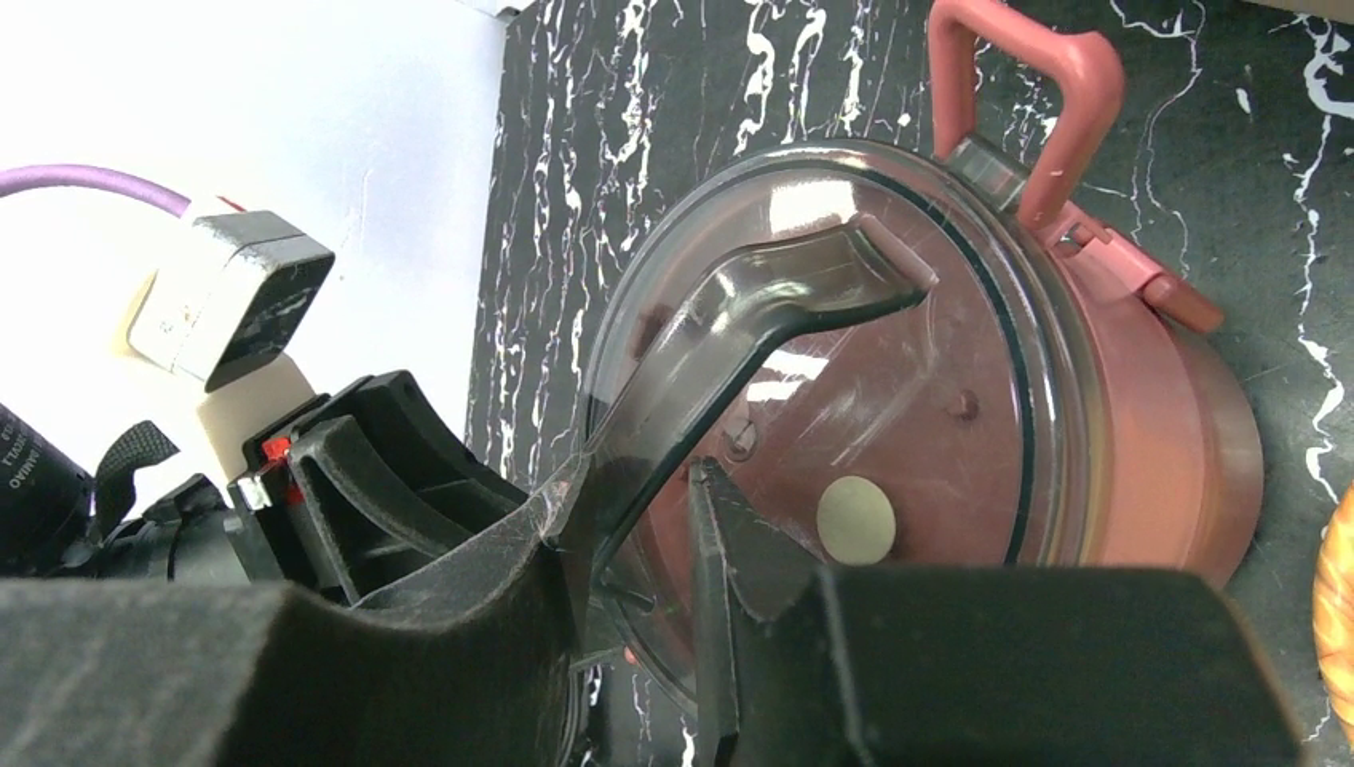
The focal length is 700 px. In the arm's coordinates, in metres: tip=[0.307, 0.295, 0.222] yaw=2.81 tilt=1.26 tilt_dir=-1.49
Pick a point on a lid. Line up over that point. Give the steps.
Lid: at (894, 440)
Going straight down, the gripper lands at: (641, 472)
Gap right in the image: about 0.037 m
Gap up in the image: about 0.006 m
Image right, in the arm's axes = (cos(yaw), sin(yaw)) = (cos(2.81), sin(2.81)) = (-0.946, 0.326)
Image up, in the arm's axes = (-sin(yaw), cos(yaw)) = (-0.326, -0.946)
Move = gap right * image right + gap up * image up = 0.037 * (-0.946, 0.326) + 0.006 * (-0.326, -0.946) = (-0.037, 0.006) m
New position = tip + move = (0.307, 0.295) + (-0.037, 0.006) = (0.270, 0.301) m
Distance to move = sqrt((-0.037)^2 + 0.006^2) = 0.037 m
Lined up already (within 0.02 m)? 0.037 >= 0.02, so no
